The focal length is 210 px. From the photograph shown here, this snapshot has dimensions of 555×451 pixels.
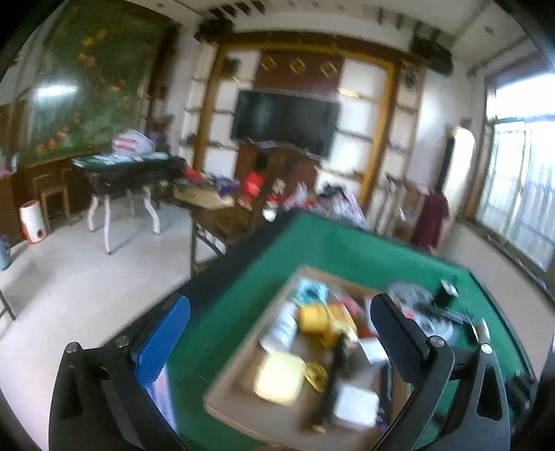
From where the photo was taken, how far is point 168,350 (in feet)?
0.232

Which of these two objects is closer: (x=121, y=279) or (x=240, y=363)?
(x=240, y=363)

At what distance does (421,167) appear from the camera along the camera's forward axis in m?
1.762

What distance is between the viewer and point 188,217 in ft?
6.980

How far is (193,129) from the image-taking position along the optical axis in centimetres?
239.4

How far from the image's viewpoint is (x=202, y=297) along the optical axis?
266 millimetres

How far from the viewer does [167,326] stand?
0.238 ft

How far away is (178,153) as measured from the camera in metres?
2.522

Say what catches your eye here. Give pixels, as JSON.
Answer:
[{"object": "wooden chair", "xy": [240, 210]}]

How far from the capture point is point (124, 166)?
3.331 ft

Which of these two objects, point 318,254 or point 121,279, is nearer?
point 318,254

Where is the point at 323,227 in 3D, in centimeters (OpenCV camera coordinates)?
(14.1, -2.3, 64.7)

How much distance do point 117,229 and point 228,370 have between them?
202.8cm

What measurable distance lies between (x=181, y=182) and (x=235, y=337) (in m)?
1.644

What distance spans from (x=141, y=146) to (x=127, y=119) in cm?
136.1

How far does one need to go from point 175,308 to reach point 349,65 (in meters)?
2.595

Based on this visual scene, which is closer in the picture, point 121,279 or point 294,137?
point 121,279

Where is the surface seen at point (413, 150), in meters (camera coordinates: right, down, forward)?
(1.393, -0.864, 1.734)
